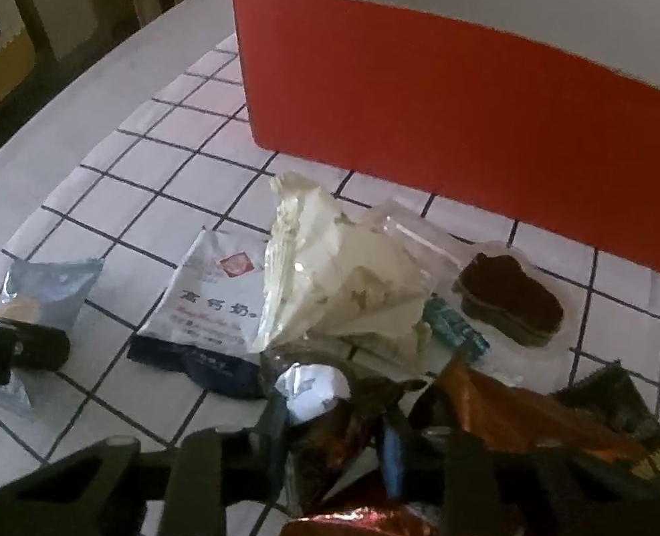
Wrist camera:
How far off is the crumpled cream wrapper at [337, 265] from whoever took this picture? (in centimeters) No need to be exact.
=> 16 cm
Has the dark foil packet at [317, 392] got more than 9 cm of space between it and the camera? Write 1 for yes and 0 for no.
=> 1
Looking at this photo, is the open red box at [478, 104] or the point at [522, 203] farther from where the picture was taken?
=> The point at [522, 203]
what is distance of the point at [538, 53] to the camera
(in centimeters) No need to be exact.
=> 17 cm
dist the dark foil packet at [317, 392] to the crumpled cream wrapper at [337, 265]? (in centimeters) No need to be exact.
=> 5 cm
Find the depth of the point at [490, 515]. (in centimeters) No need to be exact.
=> 6 cm
